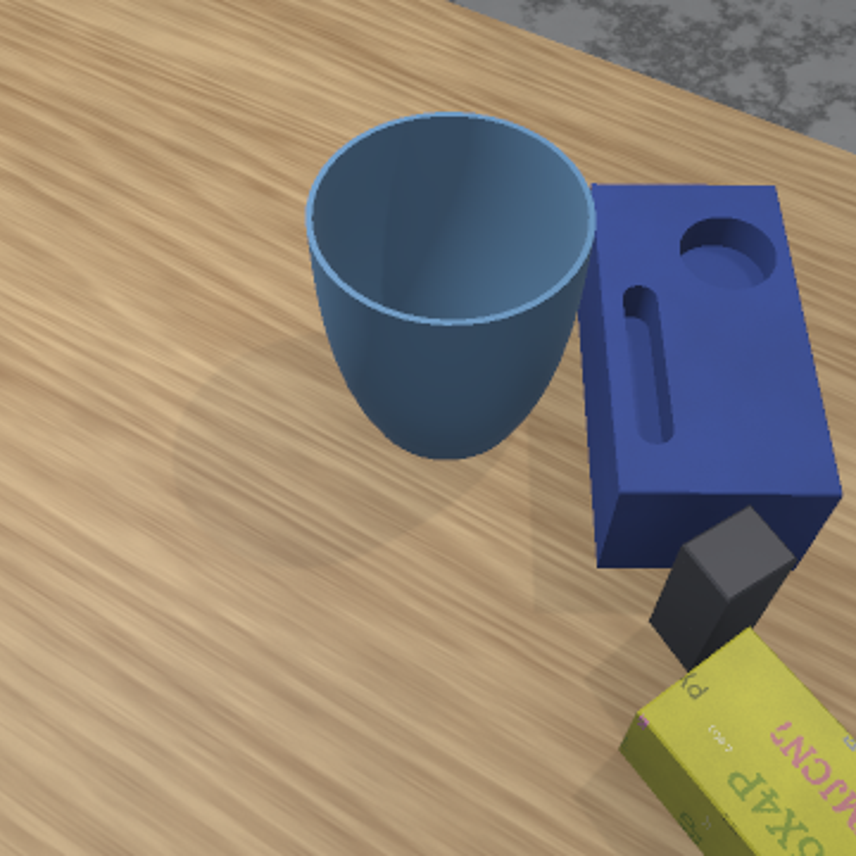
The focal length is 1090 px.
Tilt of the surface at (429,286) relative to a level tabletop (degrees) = 76
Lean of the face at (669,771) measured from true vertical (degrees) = 1
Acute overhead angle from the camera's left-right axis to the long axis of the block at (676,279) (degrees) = 89
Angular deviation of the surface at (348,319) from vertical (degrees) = 1
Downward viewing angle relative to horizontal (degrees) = 57
